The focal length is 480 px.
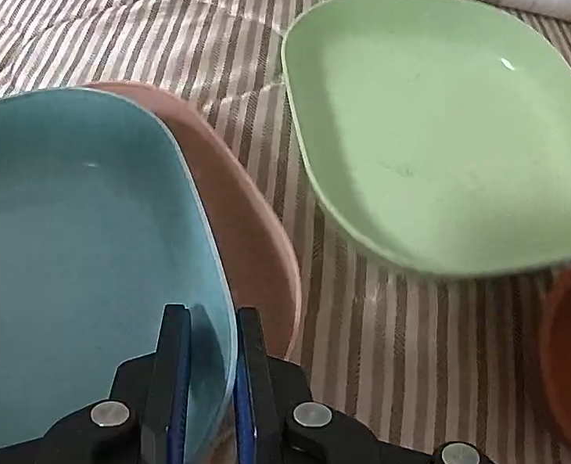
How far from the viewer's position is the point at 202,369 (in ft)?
0.375

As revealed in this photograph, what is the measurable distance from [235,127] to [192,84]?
36 mm

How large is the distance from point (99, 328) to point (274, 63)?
0.487 ft

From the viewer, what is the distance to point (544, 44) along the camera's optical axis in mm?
199

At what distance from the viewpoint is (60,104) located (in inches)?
5.82

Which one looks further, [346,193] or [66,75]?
[66,75]

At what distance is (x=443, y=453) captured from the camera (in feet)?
0.233

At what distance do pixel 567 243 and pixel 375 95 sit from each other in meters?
0.108

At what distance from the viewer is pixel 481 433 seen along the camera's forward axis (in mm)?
144

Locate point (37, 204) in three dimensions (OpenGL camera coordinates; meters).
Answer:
(-0.085, 0.009, -0.151)

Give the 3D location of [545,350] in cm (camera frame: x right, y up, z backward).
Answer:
(8.1, -3.7, -13.1)

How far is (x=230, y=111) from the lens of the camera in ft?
0.670

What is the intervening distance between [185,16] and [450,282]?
189mm

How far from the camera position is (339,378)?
0.152 metres

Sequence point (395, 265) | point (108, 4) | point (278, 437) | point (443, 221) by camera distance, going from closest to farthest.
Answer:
point (278, 437), point (395, 265), point (443, 221), point (108, 4)

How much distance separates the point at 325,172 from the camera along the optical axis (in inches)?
7.50

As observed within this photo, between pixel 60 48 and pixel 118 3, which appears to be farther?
pixel 118 3

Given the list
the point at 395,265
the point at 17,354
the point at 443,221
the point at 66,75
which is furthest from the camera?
the point at 66,75

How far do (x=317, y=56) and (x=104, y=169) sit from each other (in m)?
0.109

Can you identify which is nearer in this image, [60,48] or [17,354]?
[17,354]

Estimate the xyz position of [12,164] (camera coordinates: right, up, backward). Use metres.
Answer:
(-0.098, 0.024, -0.153)

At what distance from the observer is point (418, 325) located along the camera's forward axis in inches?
6.39

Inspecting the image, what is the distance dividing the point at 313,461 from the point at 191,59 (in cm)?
19.6
